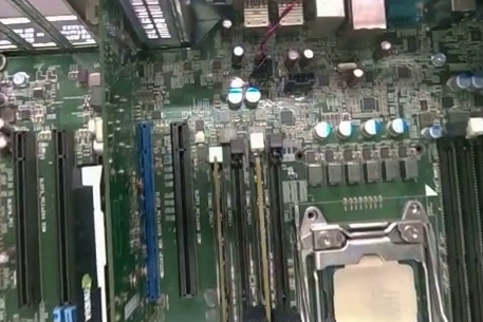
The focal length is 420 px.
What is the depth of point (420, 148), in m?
0.229
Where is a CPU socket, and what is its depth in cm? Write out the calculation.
Location: (372, 302)
Endpoints: (301, 293), (440, 285)
Apparent size = sqrt((440 - 301)^2 + (293 - 285)^2) = 139 px
True size: about 7.5 cm
Distance = focal length * true size / apparent size = 420 * 7.5 / 139 = 22.7 cm
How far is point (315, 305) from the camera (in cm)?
21.8
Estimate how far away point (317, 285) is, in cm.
21.8
